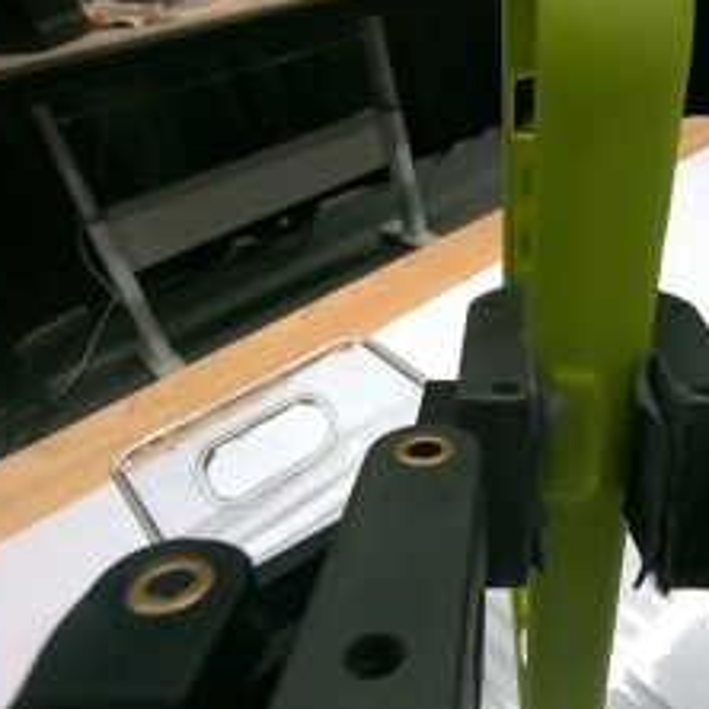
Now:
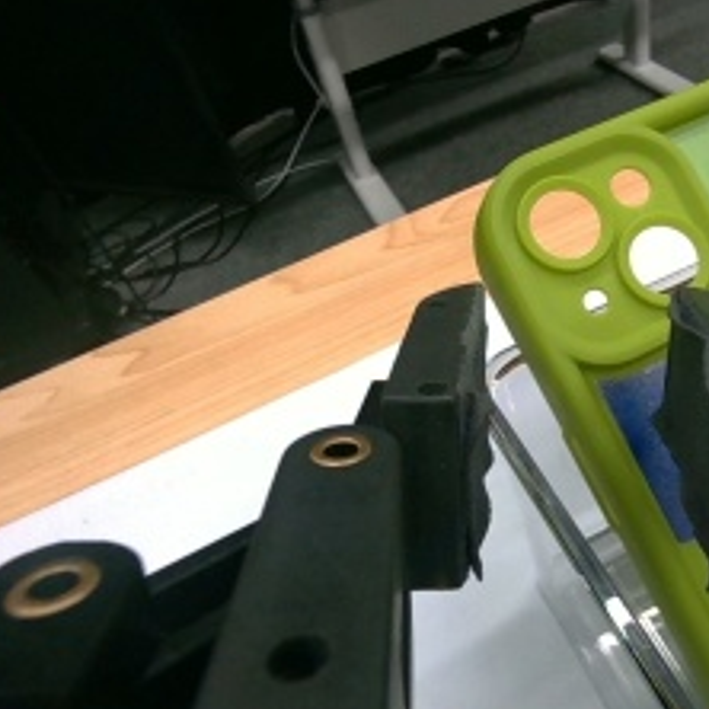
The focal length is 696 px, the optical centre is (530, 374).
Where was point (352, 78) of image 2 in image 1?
[146, 273]
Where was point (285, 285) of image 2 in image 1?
[43, 452]
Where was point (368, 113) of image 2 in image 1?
[167, 303]
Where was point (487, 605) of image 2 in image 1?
hidden
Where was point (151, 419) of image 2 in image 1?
out of view
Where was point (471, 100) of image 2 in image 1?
[268, 281]
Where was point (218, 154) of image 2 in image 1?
[4, 359]
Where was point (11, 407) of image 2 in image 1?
out of view
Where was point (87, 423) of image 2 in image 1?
out of view
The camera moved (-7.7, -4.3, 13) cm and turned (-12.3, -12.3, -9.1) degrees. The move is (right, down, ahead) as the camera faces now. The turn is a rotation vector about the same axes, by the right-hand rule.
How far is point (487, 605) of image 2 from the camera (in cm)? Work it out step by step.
Same point in image 1: hidden, so can't triangulate
Estimated depth ~ 17.4 cm
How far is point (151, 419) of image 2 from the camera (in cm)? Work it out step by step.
Same point in image 1: out of view, so can't triangulate
Estimated depth ~ 26.5 cm
